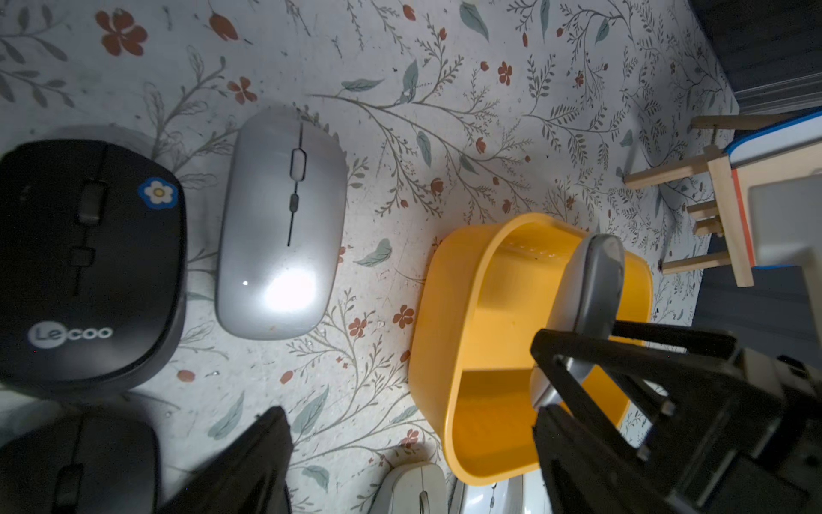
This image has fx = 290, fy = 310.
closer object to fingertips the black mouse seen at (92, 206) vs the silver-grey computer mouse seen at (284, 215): silver-grey computer mouse
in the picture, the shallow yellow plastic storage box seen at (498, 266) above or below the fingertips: above
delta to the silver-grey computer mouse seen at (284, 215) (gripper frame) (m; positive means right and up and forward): -0.062, 0.041, 0.073
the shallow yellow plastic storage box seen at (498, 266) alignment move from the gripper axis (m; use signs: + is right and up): 0.076, -0.031
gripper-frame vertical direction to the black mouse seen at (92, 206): up
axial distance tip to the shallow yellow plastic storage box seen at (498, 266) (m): 0.155
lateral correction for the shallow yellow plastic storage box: right
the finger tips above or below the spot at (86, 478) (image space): above
